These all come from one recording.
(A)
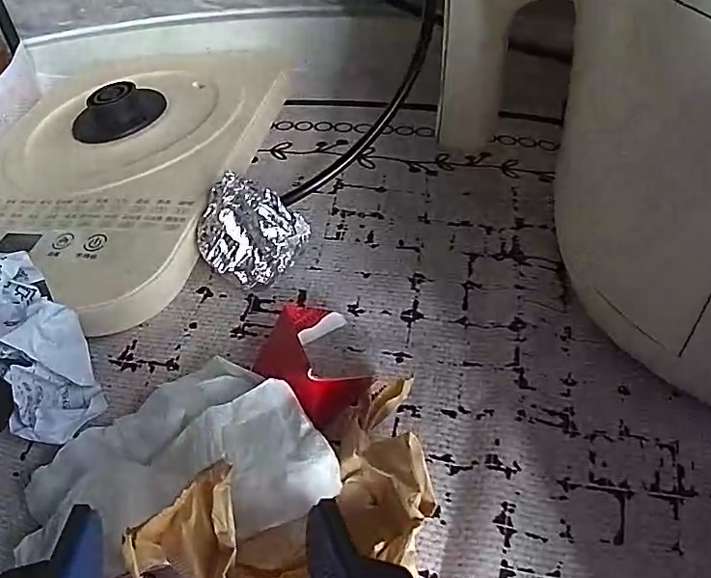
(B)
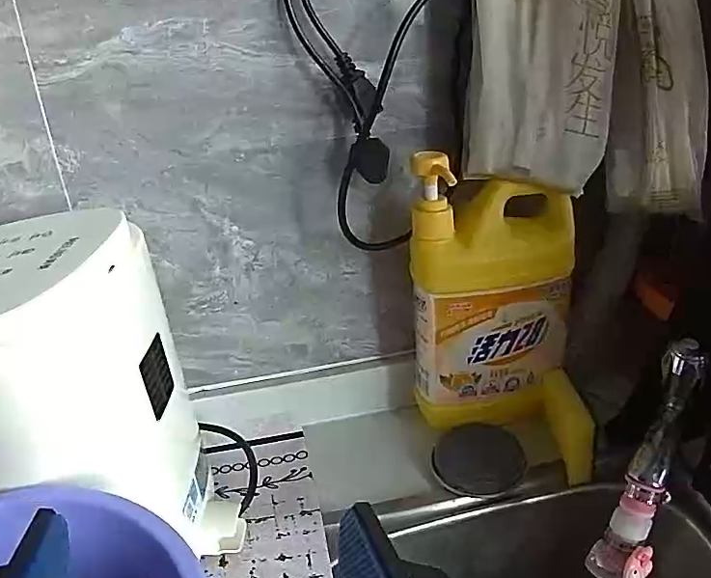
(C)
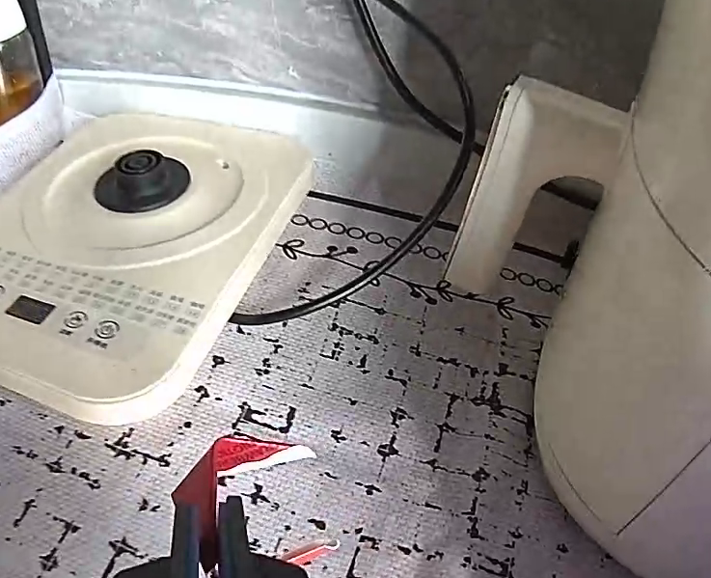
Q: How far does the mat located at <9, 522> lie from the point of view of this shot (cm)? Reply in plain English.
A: The camera depth at the mat located at <9, 522> is 20.0 cm.
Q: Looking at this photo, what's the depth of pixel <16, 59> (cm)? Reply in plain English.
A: In this image, the depth of pixel <16, 59> is roughly 33.3 cm.
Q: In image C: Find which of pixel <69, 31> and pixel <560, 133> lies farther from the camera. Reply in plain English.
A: Of pixel <69, 31> and pixel <560, 133>, the one with the larger depth is pixel <69, 31>.
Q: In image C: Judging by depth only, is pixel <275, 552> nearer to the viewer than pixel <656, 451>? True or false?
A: false
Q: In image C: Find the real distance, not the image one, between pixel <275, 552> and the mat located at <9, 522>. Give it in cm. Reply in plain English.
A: The segment joining pixel <275, 552> and the mat located at <9, 522> has a length of 11.3 cm.
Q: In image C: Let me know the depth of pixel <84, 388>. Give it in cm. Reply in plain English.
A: The picture puts pixel <84, 388> at a depth of 22.2 cm.
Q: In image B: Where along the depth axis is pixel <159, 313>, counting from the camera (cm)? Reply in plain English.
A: The picture puts pixel <159, 313> at a depth of 37.2 cm.
